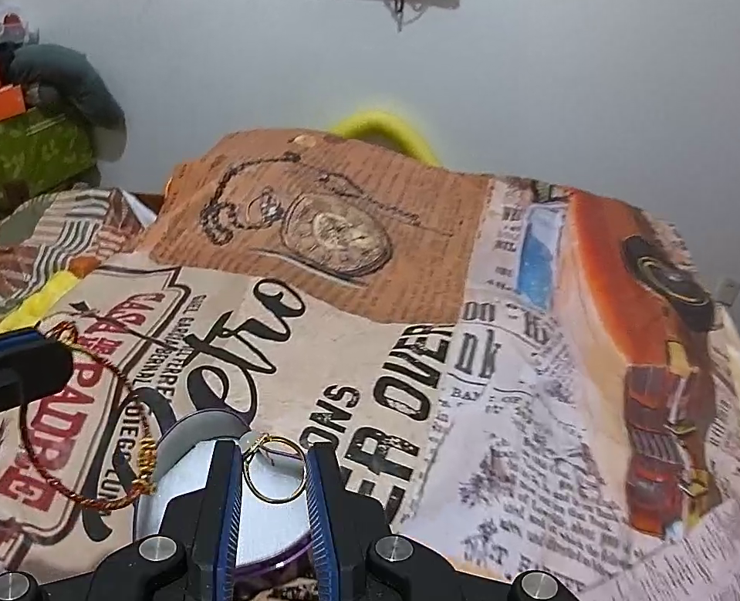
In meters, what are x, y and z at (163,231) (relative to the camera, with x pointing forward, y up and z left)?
(0.490, 0.080, 0.226)

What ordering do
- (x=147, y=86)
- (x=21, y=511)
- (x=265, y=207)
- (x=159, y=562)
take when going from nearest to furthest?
(x=159, y=562), (x=21, y=511), (x=265, y=207), (x=147, y=86)

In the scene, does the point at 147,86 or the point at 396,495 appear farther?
the point at 147,86

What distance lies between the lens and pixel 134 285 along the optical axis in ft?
1.41

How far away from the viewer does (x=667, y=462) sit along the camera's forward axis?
1.003ft

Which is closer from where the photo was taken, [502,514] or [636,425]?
[502,514]

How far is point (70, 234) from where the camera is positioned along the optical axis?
846 mm

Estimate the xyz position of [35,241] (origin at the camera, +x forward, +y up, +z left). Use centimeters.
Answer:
(84.0, 14.4, 71.0)

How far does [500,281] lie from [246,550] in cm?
44.0

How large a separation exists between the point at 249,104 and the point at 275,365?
4.044 ft

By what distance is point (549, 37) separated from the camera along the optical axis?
105.5 cm

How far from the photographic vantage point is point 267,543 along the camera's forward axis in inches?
7.83

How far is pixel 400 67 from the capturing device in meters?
1.20

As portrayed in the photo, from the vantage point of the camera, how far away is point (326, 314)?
15.95 inches

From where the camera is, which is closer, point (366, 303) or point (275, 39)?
point (366, 303)

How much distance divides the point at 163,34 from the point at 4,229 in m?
0.81

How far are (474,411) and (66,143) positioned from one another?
1.61 m

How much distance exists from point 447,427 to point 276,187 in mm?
373

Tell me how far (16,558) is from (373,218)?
519mm

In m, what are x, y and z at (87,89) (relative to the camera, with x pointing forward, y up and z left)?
(1.241, 0.719, 0.869)

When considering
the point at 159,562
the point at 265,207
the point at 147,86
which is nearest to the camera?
the point at 159,562

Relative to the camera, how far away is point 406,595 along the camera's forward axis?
0.06 m

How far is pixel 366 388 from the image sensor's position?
1.014ft
